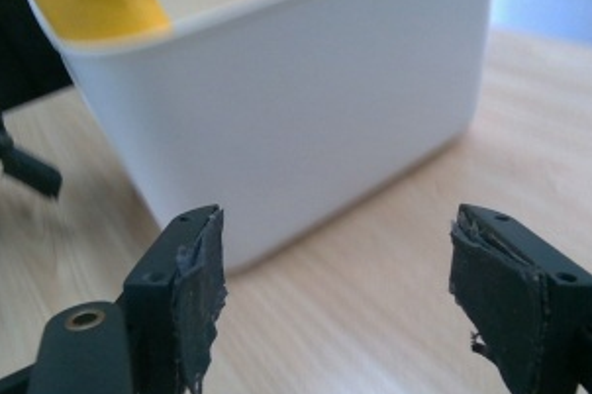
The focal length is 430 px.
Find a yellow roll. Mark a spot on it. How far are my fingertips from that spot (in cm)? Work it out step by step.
Where the fingertips would meet: at (334, 236), depth ≈ 11.2 cm
Yellow roll: at (93, 0), depth ≈ 15.4 cm
Forward = object depth − fingertip depth = 15.4 − 11.2 = 4.2 cm
Right of the fingertips ≈ -8.5 cm
Down from the fingertips ≈ -8.3 cm
Straight-line distance = √(forward² + right² + down²) = √(4.2² + (-8.5)² + (-8.3)²) = 12.6 cm
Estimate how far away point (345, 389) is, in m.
0.20
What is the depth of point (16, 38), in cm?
104.6
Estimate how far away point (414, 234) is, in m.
0.27
